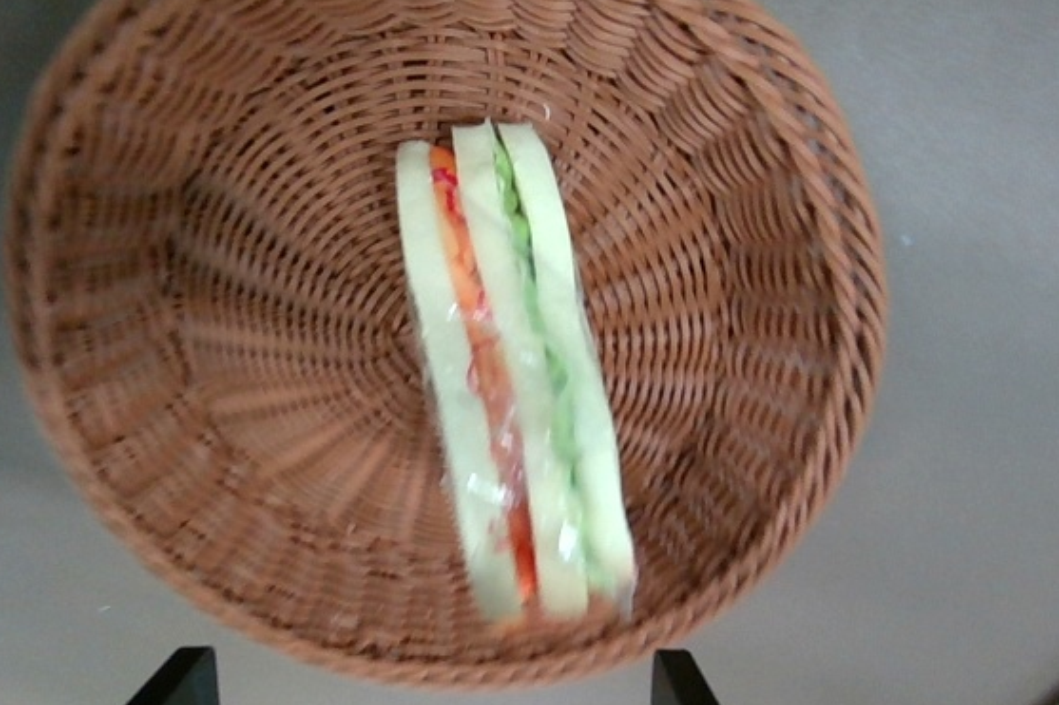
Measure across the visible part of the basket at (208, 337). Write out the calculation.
Physical size: about 28.8 cm
Edges: (12, 322), (885, 322)
Apparent size = 885 - 12 = 873 px
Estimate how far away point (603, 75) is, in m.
0.240
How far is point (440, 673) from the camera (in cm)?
32.0
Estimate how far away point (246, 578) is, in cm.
31.4
